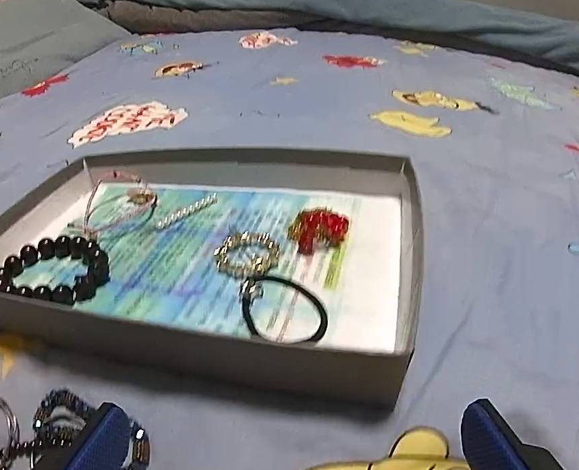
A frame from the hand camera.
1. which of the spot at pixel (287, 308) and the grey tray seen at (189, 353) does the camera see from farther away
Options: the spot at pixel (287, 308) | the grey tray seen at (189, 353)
the spot at pixel (287, 308)
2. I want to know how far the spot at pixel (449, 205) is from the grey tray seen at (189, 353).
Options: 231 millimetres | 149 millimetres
231 millimetres
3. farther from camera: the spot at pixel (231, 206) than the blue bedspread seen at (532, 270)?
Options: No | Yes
Yes
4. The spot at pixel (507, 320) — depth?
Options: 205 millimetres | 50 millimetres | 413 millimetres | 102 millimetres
205 millimetres
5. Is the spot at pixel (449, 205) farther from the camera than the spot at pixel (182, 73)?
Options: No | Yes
No
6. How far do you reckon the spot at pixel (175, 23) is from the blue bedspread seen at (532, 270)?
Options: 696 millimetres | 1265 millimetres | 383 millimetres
1265 millimetres
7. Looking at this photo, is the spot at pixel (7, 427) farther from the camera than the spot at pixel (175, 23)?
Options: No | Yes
No
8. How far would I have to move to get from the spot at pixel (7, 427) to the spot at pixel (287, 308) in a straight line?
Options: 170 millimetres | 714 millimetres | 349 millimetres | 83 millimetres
170 millimetres
